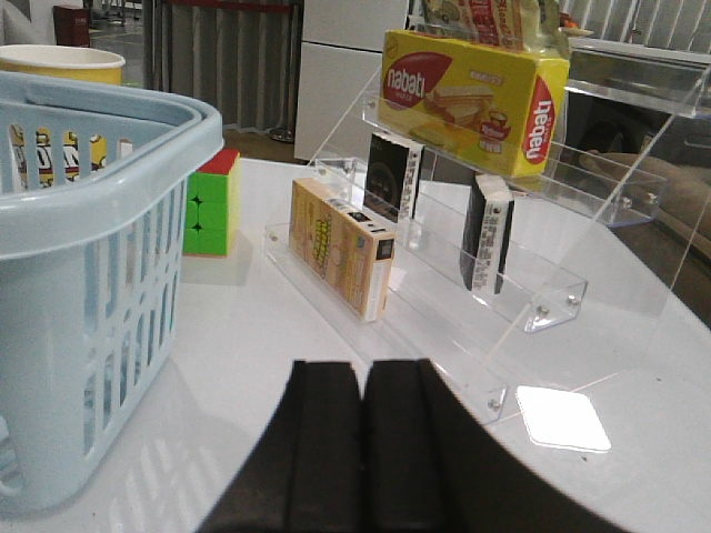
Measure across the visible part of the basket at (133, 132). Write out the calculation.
Actual span ≈ 23.1 cm
Opposite edges: (111, 86), (111, 444)
Apparent span = 444 − 86 = 358 px
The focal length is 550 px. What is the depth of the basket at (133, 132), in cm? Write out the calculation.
Distance = focal length × actual span / apparent span = 550 × 23.1 / 358 = 35.5 cm
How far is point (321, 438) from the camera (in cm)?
8.7
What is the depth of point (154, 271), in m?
0.329
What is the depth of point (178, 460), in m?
0.330
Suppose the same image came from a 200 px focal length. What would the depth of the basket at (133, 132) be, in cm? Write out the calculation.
Distance = focal length × actual span / apparent span = 200 × 23.1 / 358 = 12.9 cm
